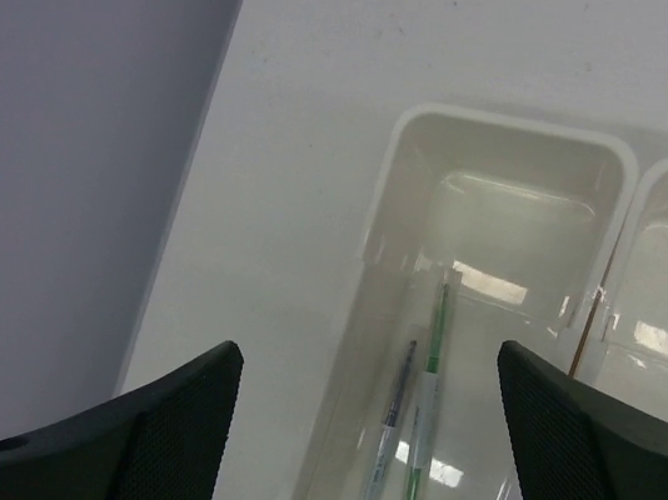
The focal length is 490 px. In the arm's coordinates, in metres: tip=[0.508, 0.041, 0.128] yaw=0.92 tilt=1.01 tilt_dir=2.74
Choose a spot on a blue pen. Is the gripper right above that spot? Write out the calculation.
Blue pen: at (388, 440)
Going straight down, the gripper lands at: (450, 367)
Offset right in the image ≈ -0.032 m
Offset up in the image ≈ -0.038 m
Image right, in the arm's axes = (cos(yaw), sin(yaw)) = (cos(0.92), sin(0.92)) = (0.606, 0.796)
Image up, in the arm's axes = (-sin(yaw), cos(yaw)) = (-0.796, 0.606)
Move = offset right × image right + offset up × image up = -0.032 × (0.606, 0.796) + (-0.038) × (-0.796, 0.606) = (0.011, -0.049) m
Target = tip + move = (0.508, 0.041) + (0.011, -0.049) = (0.519, -0.008) m
Distance to move = √(0.011² + (-0.049)²) = 0.050 m
Lined up (within 0.02 m)? 0.050 ≥ 0.02, so no
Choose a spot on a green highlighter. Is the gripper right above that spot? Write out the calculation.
Green highlighter: at (422, 446)
Going straight down, the gripper lands at: (450, 367)
Offset right in the image ≈ -0.016 m
Offset up in the image ≈ -0.041 m
Image right, in the arm's axes = (cos(yaw), sin(yaw)) = (cos(0.92), sin(0.92)) = (0.606, 0.796)
Image up, in the arm's axes = (-sin(yaw), cos(yaw)) = (-0.796, 0.606)
Move = offset right × image right + offset up × image up = -0.016 × (0.606, 0.796) + (-0.041) × (-0.796, 0.606) = (0.023, -0.038) m
Target = tip + move = (0.508, 0.041) + (0.023, -0.038) = (0.531, 0.003) m
Distance to move = √(0.023² + (-0.038)²) = 0.044 m
Lined up (within 0.02 m)? 0.044 ≥ 0.02, so no
